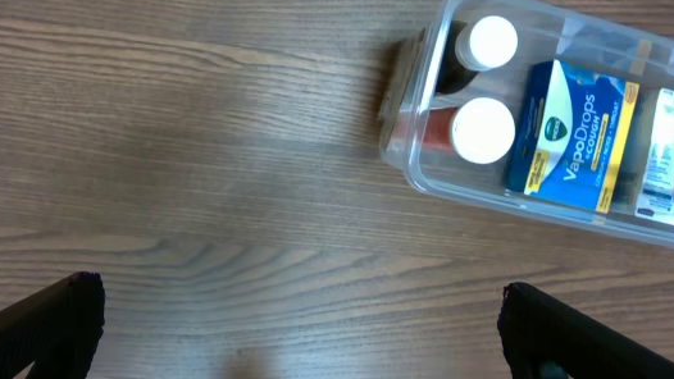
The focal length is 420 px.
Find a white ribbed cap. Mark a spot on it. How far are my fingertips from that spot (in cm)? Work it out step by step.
Where the fingertips would meet: at (296, 297), depth: about 9.5 cm
White ribbed cap: at (482, 131), depth: about 21.4 cm
Forward = object depth - fingertip depth = 21.4 - 9.5 = 11.9 cm
Right of the fingertips: about 9.5 cm
Down from the fingertips: about -4.3 cm
Total distance = sqrt(forward^2 + right^2 + down^2) = sqrt(11.9^2 + 9.5^2 + (-4.3)^2) = 15.8 cm
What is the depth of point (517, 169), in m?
0.351
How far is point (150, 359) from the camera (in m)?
0.342
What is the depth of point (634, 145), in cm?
33.9
